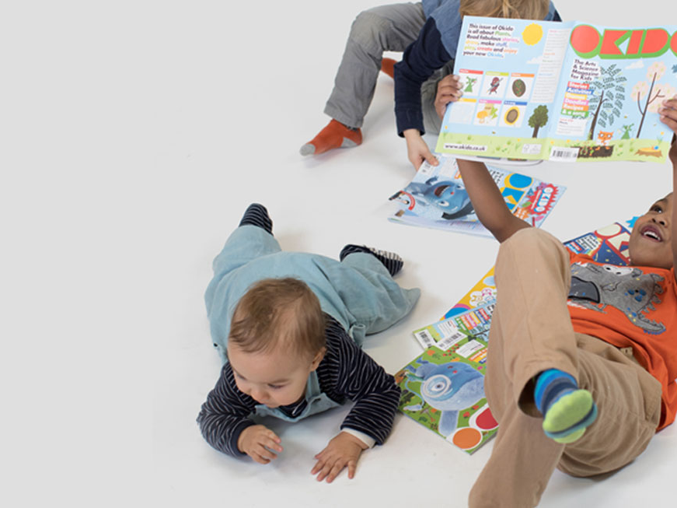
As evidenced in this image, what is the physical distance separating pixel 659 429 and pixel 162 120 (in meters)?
1.86

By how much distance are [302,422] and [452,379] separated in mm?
315

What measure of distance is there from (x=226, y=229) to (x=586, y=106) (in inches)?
44.3

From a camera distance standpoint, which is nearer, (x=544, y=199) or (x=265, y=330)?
(x=265, y=330)

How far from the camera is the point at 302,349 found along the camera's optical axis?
69.3 inches

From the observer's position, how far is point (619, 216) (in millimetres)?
2445

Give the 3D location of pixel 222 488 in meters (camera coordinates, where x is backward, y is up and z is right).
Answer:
(-1.91, -0.44, -0.21)

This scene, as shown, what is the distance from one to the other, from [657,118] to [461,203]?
0.86 meters

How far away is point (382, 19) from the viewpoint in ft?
9.41

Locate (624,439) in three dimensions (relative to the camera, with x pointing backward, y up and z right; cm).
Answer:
(-166, -32, 49)

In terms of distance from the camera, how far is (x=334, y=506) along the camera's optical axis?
1.82m

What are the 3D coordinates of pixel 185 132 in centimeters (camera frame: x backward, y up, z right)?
(-303, 36, -45)

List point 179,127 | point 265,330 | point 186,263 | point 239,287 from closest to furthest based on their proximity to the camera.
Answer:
point 265,330
point 239,287
point 186,263
point 179,127

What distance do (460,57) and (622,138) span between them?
0.36 m

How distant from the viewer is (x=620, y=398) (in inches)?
62.6

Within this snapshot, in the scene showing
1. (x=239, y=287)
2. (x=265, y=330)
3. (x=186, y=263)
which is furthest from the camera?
(x=186, y=263)

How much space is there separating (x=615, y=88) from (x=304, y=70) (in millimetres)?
1617

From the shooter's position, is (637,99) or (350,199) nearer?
(637,99)

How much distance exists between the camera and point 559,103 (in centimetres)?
185

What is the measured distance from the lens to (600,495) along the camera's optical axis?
5.67 feet

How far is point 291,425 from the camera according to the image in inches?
79.2

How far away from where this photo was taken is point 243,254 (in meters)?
2.36

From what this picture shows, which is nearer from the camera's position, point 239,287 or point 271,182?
point 239,287
